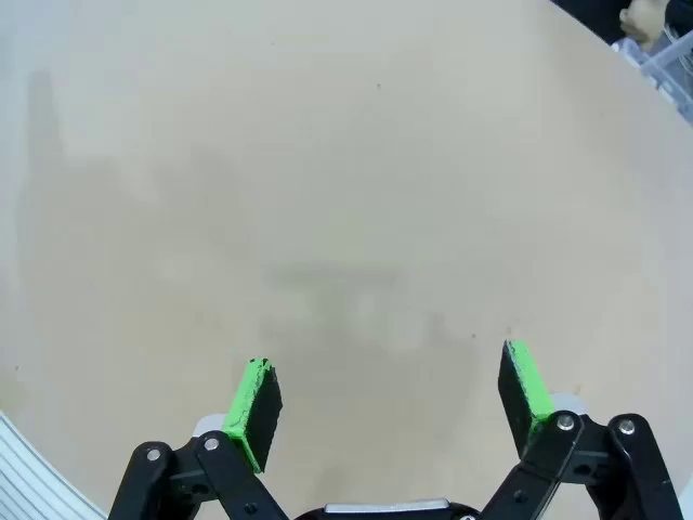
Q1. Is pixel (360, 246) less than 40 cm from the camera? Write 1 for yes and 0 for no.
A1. 1

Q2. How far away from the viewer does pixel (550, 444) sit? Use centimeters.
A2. 7.5 cm.

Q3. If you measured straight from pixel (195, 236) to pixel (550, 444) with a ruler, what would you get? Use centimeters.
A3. 23.0 cm.

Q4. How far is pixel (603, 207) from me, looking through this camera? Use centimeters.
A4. 26.3 cm.

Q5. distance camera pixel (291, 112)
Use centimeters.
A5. 25.4 cm.

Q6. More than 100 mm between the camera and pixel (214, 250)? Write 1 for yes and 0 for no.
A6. 1

